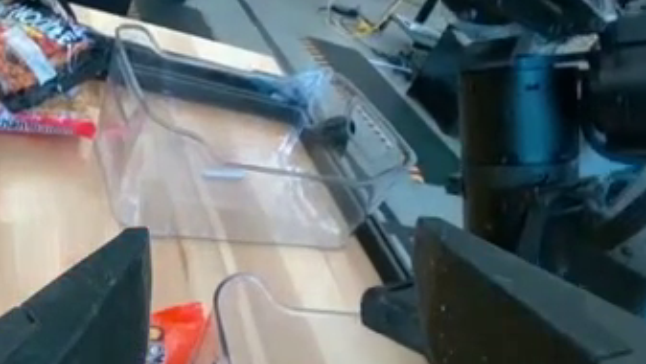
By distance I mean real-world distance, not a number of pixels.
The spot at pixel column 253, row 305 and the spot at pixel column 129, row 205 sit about 12.1 cm from each other.
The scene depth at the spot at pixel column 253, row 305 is 46.9 cm.
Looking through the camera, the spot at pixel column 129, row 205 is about 46.2 cm away.
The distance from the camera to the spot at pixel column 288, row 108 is 76.3 cm.
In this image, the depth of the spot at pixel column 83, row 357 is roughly 6.5 cm.
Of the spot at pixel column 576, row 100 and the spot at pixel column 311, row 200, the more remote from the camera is the spot at pixel column 311, row 200.
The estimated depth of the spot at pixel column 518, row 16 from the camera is 30.9 cm.
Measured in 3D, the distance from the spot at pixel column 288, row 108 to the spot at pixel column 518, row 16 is 47.4 cm.
